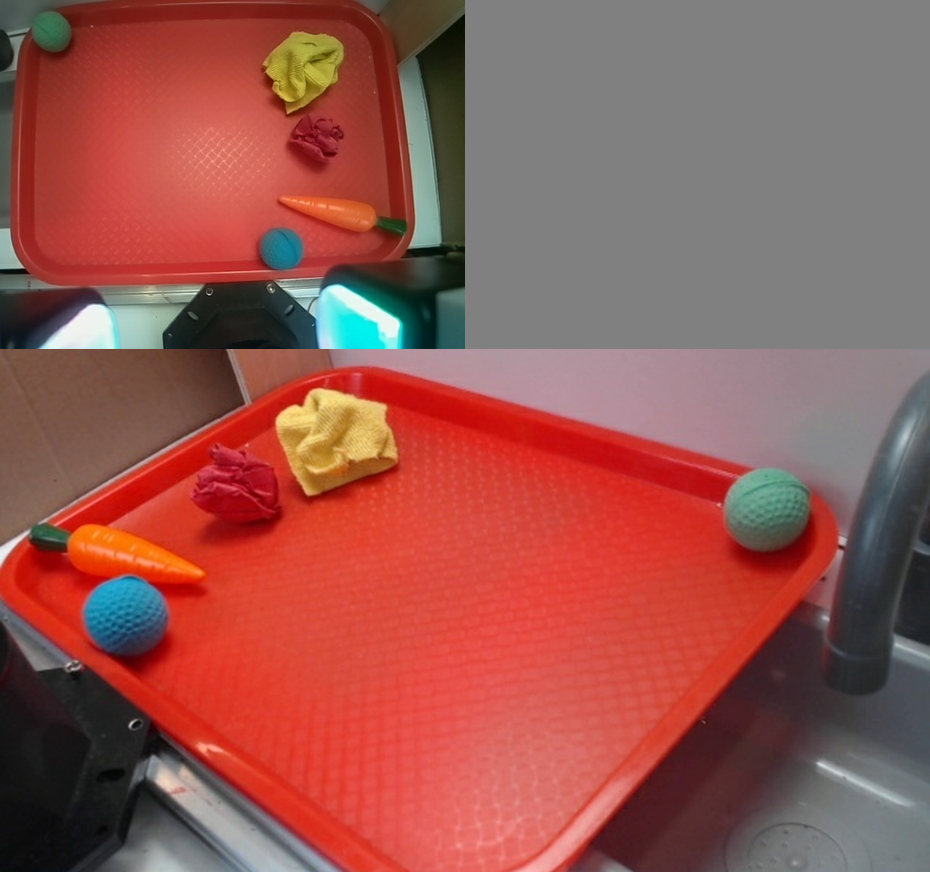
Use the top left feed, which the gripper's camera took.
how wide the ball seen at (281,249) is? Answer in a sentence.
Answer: The real-world width of the ball seen at (281,249) is close to 4.0 cm.
